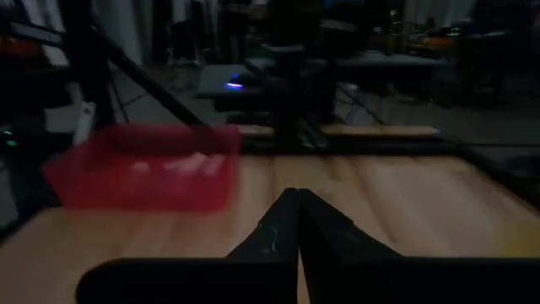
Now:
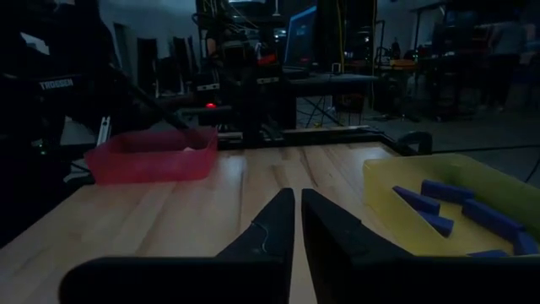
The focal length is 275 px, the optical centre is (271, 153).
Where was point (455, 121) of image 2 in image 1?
[489, 110]
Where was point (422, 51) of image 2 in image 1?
[463, 29]
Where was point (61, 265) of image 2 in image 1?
out of view
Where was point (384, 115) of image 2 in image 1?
[410, 98]
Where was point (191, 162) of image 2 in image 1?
[202, 186]
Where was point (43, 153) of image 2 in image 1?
[12, 143]
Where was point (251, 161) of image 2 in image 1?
[287, 179]
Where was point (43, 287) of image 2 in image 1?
out of view
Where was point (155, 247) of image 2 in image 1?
out of view
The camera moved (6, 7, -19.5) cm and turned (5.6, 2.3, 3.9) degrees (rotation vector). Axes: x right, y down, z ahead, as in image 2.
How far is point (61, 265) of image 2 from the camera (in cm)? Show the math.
Match in image 1: out of view, so can't triangulate
Depth ~ 34.1 cm
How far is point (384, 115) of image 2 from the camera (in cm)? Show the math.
Match in image 1: (410, 98)
Lens distortion: small
With the camera's turn undone = (410, 98) rotated by (-5.6, -2.3, -3.9) degrees = (391, 118)
Parallax in x = 391 - 384 = 7 px, too small to triangulate
Depth ~ 489.7 cm
